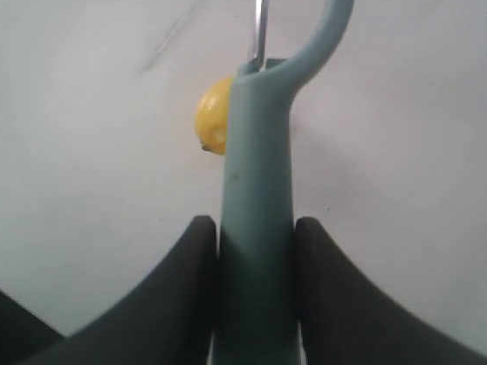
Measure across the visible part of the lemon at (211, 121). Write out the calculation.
Real span ≈ 5.3 cm
Edges: (208, 150), (215, 84)
Span in pixels = sqrt((215 - 208)^2 + (150 - 84)^2) = 66 px
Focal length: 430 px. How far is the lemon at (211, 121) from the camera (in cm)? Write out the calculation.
Distance = focal length * real span / span in pixels = 430 * 5.3 / 66 = 34.5 cm
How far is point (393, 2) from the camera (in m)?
0.39
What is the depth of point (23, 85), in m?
0.39
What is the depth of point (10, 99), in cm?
38.4
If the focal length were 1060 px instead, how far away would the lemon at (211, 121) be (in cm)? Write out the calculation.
Distance = focal length * real span / span in pixels = 1060 * 5.3 / 66 = 85.1 cm
